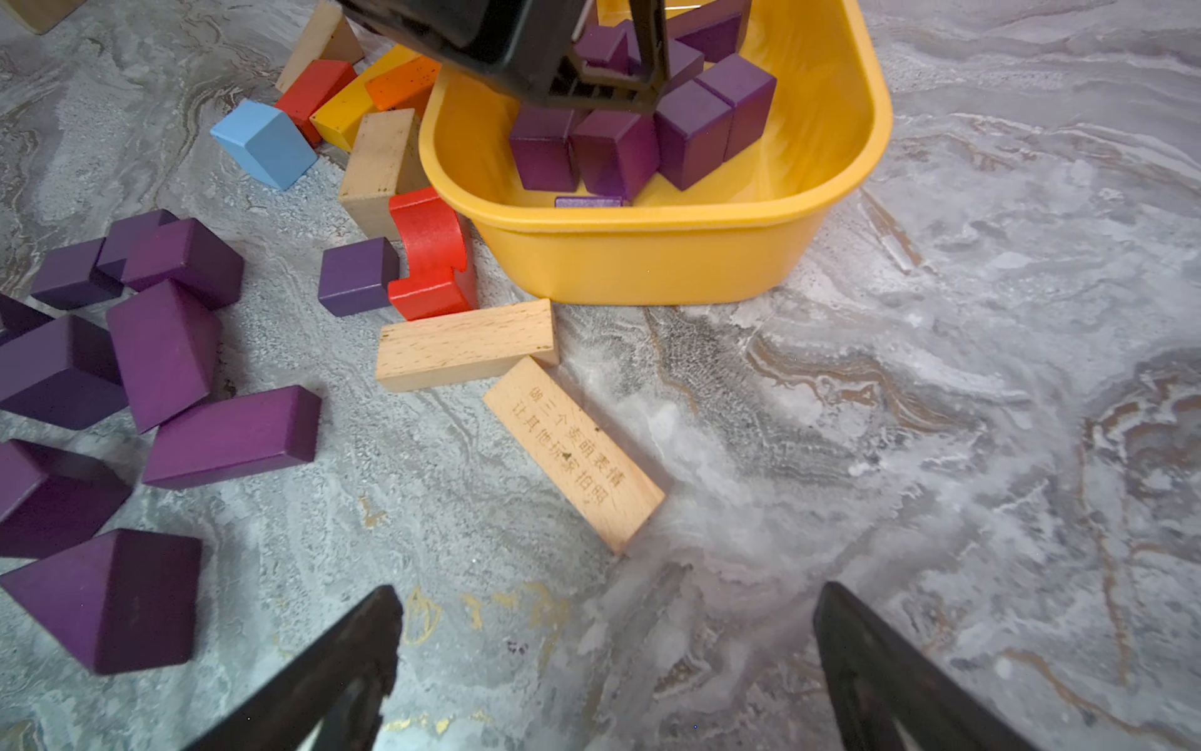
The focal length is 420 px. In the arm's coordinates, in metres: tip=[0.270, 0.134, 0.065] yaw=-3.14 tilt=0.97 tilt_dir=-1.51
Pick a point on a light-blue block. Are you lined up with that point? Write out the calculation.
Light-blue block: at (263, 144)
Spot straight below the gripper: (616, 613)
Offset right in the image ≈ -0.191 m
Offset up in the image ≈ 0.209 m
Image right, in the arm's axes = (cos(yaw), sin(yaw)) = (cos(-3.14), sin(-3.14)) = (-1.000, -0.002)
Image up, in the arm's axes = (-sin(yaw), cos(yaw)) = (0.002, -1.000)
Move = offset right × image right + offset up × image up = -0.191 × (-1.000, -0.002) + 0.209 × (0.002, -1.000) = (0.191, -0.209) m
New position = tip + move = (0.270, 0.134) + (0.191, -0.209) = (0.461, -0.075) m
Length of the move = √(0.191² + (-0.209)²) = 0.283 m
Lined up (within 0.02 m)? 0.283 ≥ 0.02, so no
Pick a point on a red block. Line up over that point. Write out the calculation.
Red block: at (431, 254)
Spot straight below the gripper: (616, 613)
Offset right in the image ≈ -0.086 m
Offset up in the image ≈ 0.139 m
Image right, in the arm's axes = (cos(yaw), sin(yaw)) = (cos(-3.14), sin(-3.14)) = (-1.000, -0.002)
Image up, in the arm's axes = (-sin(yaw), cos(yaw)) = (0.002, -1.000)
Move = offset right × image right + offset up × image up = -0.086 × (-1.000, -0.002) + 0.139 × (0.002, -1.000) = (0.086, -0.139) m
New position = tip + move = (0.270, 0.134) + (0.086, -0.139) = (0.356, -0.005) m
Length of the move = √(0.086² + (-0.139)²) = 0.163 m
Already lined up (within 0.02 m)? 0.163 ≥ 0.02, so no
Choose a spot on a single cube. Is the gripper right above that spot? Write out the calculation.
Single cube: at (357, 276)
Spot straight below the gripper: (616, 613)
Offset right in the image ≈ -0.119 m
Offset up in the image ≈ 0.127 m
Image right, in the arm's axes = (cos(yaw), sin(yaw)) = (cos(-3.14), sin(-3.14)) = (-1.000, -0.002)
Image up, in the arm's axes = (-sin(yaw), cos(yaw)) = (0.002, -1.000)
Move = offset right × image right + offset up × image up = -0.119 × (-1.000, -0.002) + 0.127 × (0.002, -1.000) = (0.119, -0.127) m
New position = tip + move = (0.270, 0.134) + (0.119, -0.127) = (0.389, 0.007) m
Length of the move = √(0.119² + (-0.127)²) = 0.174 m
Lined up (within 0.02 m)? 0.174 ≥ 0.02, so no
